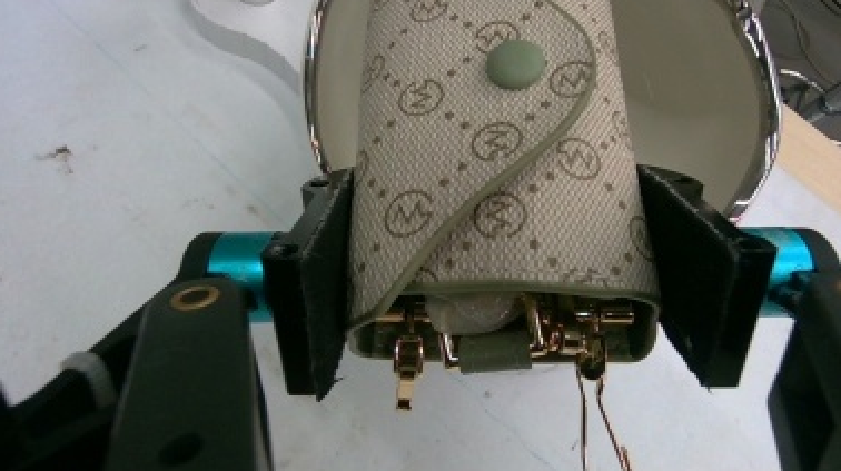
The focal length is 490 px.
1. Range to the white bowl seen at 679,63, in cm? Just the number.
14.2
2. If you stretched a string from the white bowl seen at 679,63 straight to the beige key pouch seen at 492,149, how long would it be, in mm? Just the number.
87
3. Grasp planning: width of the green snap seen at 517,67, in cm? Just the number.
1.1
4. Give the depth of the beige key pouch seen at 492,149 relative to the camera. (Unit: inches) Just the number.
3.5
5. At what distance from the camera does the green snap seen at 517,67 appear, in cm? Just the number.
9.2
